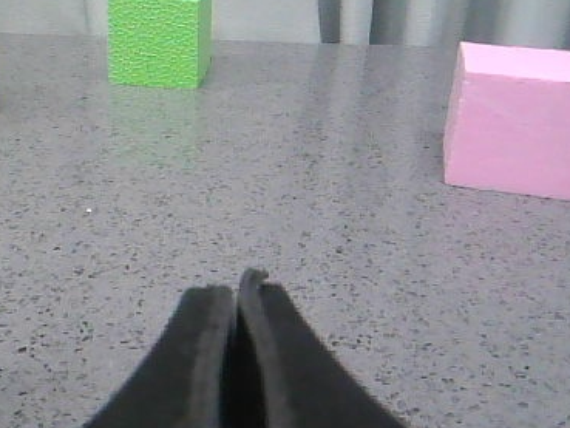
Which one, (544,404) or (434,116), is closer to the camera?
(544,404)

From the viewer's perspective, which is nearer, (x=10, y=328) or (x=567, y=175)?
(x=10, y=328)

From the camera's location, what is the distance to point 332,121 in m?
0.462

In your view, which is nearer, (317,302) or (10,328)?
(10,328)

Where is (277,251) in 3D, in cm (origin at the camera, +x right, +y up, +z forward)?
(-0.3, -1.5, 31.5)

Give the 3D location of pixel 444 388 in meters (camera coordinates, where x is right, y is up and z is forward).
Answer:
(0.049, -0.054, 0.247)

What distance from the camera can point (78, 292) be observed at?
0.277 metres

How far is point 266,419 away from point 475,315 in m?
0.214

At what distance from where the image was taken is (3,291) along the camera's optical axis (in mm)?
274

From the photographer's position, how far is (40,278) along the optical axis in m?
0.283

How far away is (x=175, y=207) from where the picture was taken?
342mm

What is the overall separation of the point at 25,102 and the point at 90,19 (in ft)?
0.611

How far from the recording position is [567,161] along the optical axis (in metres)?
0.372

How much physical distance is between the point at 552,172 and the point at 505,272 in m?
0.084

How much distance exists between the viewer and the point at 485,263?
32.0 cm

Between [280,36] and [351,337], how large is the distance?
1.365 feet

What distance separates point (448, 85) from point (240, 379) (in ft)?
1.533

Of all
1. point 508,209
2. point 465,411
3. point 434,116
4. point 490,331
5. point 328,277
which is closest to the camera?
point 465,411

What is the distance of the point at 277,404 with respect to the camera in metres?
0.084

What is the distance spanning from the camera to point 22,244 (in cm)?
30.3

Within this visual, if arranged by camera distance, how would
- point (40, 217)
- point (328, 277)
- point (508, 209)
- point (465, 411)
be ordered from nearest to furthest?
point (465, 411) → point (328, 277) → point (40, 217) → point (508, 209)

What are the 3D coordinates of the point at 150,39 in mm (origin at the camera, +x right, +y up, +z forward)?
(-88, 114, 484)

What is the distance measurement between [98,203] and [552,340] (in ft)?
0.640
